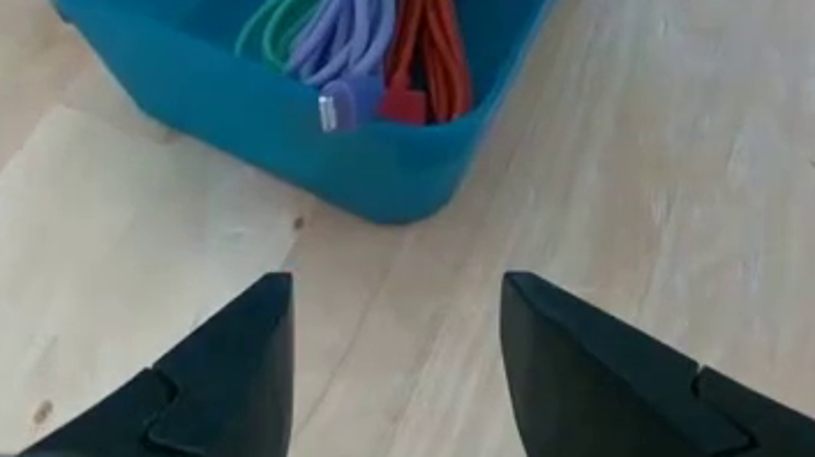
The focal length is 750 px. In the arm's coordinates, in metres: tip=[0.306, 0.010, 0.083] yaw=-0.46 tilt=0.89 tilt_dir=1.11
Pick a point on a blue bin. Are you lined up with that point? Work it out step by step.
Blue bin: pixel (271, 19)
Going straight down, the gripper lands at: (367, 431)
Gap right in the picture ≈ -0.029 m
Gap up in the picture ≈ 0.125 m
Picture right, in the arm's axes = (cos(yaw), sin(yaw)) = (cos(-0.46), sin(-0.46)) = (0.896, -0.444)
Picture up, in the arm's axes = (-sin(yaw), cos(yaw)) = (0.444, 0.896)
Move = gap right × picture right + gap up × picture up = -0.029 × (0.896, -0.444) + 0.125 × (0.444, 0.896) = (0.030, 0.125) m
Goal = tip + move = (0.306, 0.010) + (0.030, 0.125) = (0.336, 0.135) m
Distance to move = √(0.030² + 0.125²) = 0.129 m
Lined up (within 0.02 m)? 0.129 ≥ 0.02, so no
